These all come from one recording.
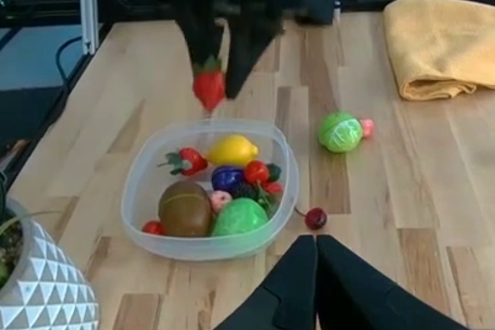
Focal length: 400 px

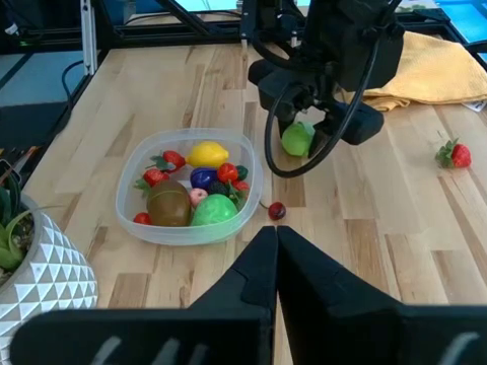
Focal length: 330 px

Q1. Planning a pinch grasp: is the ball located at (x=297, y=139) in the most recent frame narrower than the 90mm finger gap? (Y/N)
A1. Y

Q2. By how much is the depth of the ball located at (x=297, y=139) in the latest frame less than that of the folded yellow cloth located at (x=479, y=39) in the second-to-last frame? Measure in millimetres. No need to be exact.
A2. 99

